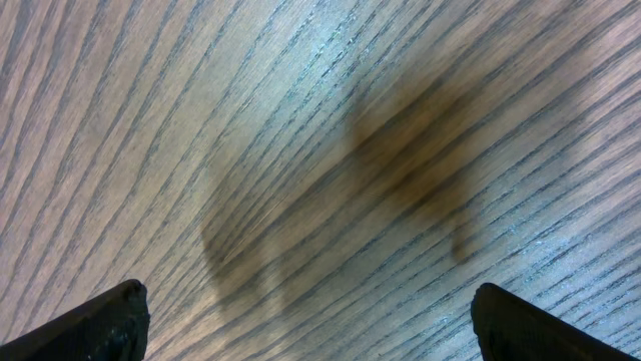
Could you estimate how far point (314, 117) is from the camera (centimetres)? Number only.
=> 10.6
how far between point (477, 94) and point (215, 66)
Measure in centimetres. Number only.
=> 8.3
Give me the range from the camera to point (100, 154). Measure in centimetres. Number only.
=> 12.8
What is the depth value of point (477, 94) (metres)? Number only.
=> 0.095
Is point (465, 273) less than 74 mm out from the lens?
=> No
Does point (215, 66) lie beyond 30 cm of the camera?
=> No
